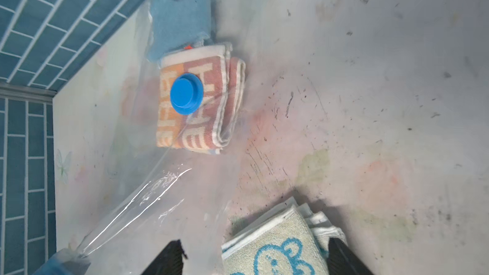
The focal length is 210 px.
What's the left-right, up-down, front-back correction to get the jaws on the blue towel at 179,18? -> Left: 113 mm, then up: 87 mm, then forward: 300 mm.
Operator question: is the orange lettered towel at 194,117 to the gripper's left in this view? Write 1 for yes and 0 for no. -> 1
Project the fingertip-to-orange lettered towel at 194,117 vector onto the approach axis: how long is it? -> 201 mm.
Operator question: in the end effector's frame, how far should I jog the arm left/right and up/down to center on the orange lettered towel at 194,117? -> Left: 77 mm, then down: 26 mm.
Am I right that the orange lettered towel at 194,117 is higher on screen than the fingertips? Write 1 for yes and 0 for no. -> 1.
